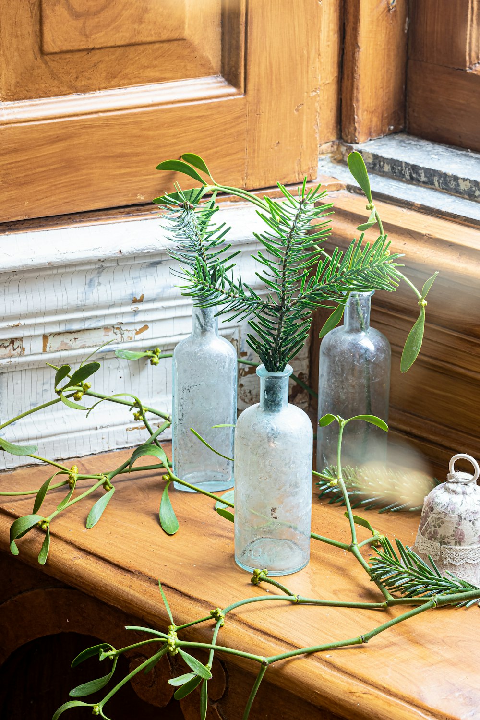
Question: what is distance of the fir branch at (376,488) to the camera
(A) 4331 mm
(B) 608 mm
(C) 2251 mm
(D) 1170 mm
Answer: D

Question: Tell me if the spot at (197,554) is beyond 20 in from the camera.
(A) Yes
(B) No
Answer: A

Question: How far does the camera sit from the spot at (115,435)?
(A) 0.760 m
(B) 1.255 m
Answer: B

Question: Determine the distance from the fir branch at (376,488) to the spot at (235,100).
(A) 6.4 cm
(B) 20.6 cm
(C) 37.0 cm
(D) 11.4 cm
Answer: C

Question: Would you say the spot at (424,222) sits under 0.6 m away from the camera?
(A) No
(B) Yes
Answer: A

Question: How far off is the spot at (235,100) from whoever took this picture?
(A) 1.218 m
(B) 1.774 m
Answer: A

